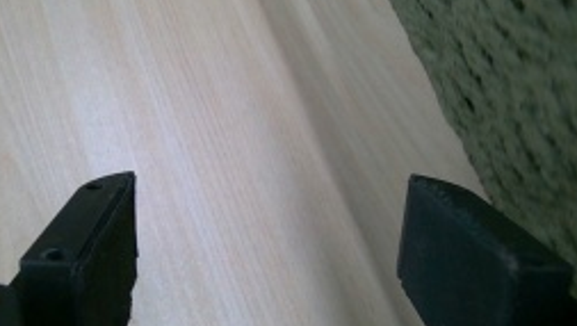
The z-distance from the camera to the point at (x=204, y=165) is 183 millimetres.
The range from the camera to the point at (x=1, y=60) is 206 millimetres.
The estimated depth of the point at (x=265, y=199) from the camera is 177 millimetres.
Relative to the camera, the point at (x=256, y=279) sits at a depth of 171 millimetres.
